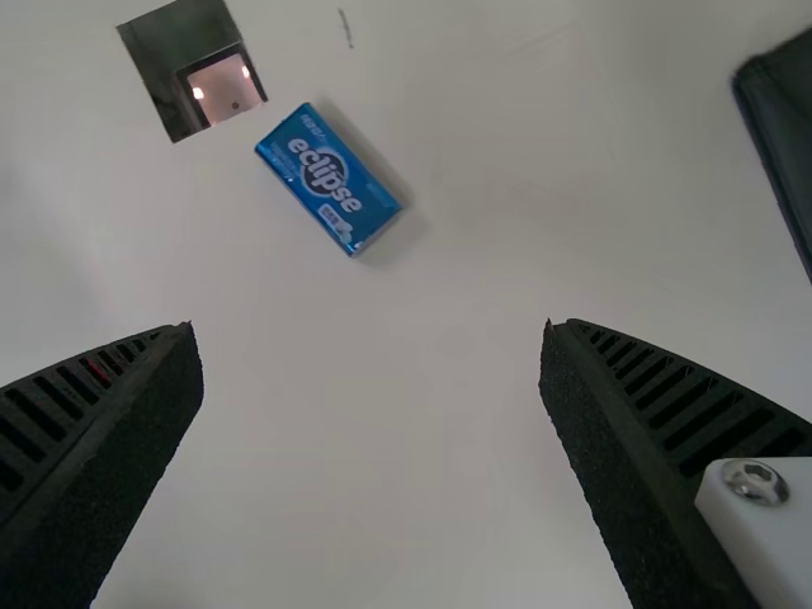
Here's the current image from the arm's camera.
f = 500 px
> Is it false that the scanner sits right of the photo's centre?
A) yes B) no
A) yes
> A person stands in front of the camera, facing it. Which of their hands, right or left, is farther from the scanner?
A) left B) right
A) left
